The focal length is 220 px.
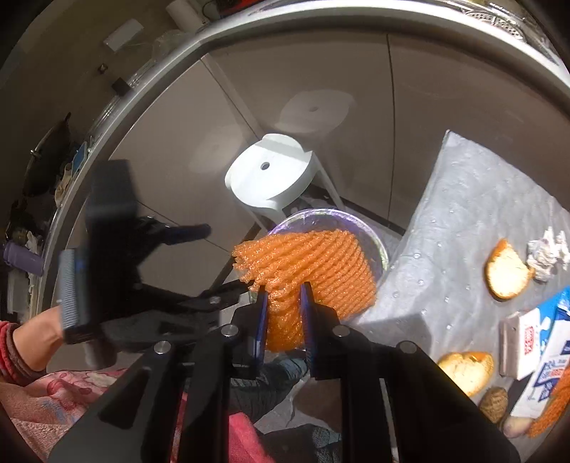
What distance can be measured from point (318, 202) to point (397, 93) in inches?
30.73

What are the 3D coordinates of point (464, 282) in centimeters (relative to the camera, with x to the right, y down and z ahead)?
(17.8, 4.8, 15.9)

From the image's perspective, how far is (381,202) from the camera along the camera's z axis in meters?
0.738

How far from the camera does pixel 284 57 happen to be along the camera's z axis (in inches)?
14.84

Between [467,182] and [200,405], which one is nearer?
[200,405]

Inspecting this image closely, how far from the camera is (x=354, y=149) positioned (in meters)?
0.567

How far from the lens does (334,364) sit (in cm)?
6.6

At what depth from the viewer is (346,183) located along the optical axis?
79.1 cm

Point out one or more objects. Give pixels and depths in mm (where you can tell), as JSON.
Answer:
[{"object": "trash bin", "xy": [381, 249], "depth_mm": 355}, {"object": "grey-covered table", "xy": [470, 220], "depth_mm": 176}, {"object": "crumpled tissue", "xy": [546, 250]}, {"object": "milk carton", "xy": [545, 358]}, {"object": "orange foam net", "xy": [313, 267]}]

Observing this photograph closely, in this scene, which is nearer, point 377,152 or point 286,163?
point 377,152

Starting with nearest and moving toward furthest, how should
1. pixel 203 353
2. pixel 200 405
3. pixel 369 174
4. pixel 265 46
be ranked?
1. pixel 200 405
2. pixel 203 353
3. pixel 265 46
4. pixel 369 174

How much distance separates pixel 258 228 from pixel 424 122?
2.975 ft

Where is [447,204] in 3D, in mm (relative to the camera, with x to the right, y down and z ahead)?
(180, -33, 193)

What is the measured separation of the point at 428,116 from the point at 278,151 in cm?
50.2

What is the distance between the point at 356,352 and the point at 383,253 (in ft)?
1.055

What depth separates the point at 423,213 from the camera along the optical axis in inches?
7.95

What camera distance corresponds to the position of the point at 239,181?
2.340ft

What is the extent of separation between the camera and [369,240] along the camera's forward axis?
0.384m
